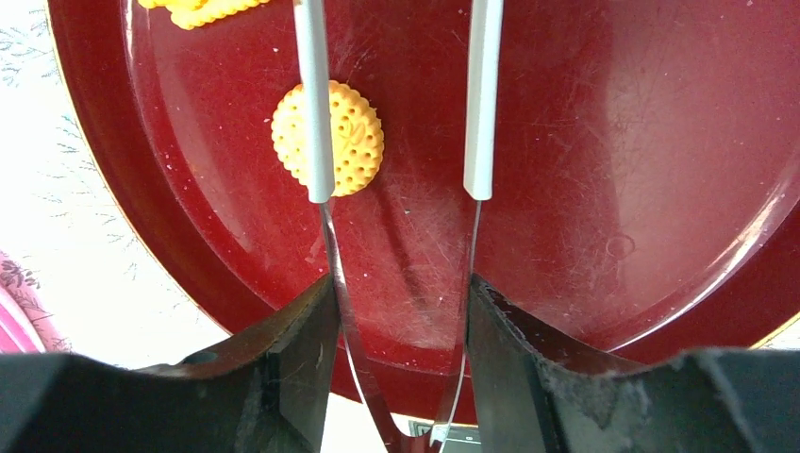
Give the lateral move that would center the gripper on the round yellow biscuit at (344, 142). Measure in millimeters.
=> 23 left
how far ahead of the gripper tips is the round yellow biscuit at (344, 142) along its axis
Measure in millimeters. Just the number.
=> 51
